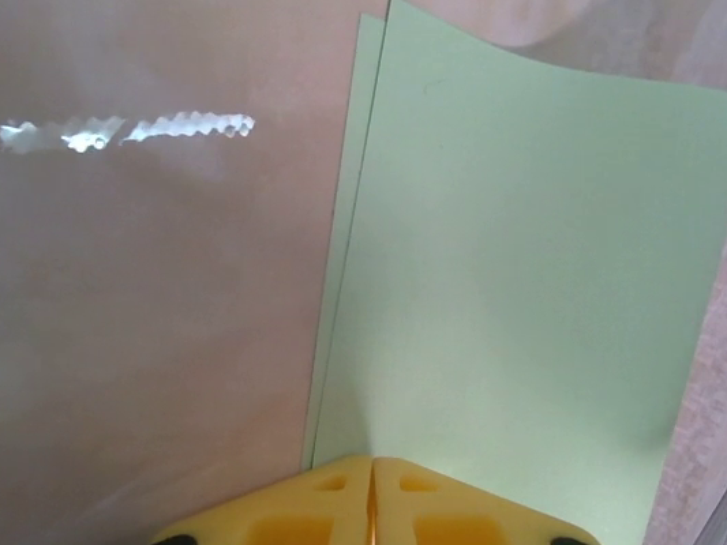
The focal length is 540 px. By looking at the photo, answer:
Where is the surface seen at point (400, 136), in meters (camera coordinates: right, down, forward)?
(0.005, -0.020, 0.078)

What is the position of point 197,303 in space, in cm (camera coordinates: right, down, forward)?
(-2.0, 0.4, 6.3)

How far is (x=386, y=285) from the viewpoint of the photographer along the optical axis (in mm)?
85

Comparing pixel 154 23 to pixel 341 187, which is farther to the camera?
pixel 341 187

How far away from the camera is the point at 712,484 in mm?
410

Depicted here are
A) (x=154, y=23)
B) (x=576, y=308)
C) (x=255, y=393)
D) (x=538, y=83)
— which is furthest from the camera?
(x=576, y=308)

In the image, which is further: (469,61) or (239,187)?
(469,61)

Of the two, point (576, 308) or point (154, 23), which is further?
point (576, 308)

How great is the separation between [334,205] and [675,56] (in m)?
0.12

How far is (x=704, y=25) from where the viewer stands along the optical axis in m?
0.14

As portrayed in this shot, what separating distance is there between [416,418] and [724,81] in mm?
152

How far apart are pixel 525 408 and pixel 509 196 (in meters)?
0.05

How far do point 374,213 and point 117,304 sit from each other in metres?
0.04

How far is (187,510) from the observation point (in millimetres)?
70

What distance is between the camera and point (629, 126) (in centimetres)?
10.9

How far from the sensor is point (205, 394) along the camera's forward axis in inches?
2.65

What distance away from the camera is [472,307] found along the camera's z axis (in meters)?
0.10

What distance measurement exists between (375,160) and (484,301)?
1.58 inches

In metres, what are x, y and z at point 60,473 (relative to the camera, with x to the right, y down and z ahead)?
(-0.033, 0.022, 0.057)

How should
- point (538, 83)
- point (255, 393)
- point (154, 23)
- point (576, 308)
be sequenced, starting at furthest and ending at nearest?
point (576, 308) → point (538, 83) → point (255, 393) → point (154, 23)

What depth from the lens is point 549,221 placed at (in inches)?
4.19

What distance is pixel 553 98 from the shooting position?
0.10 m

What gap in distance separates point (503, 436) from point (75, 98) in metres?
0.10
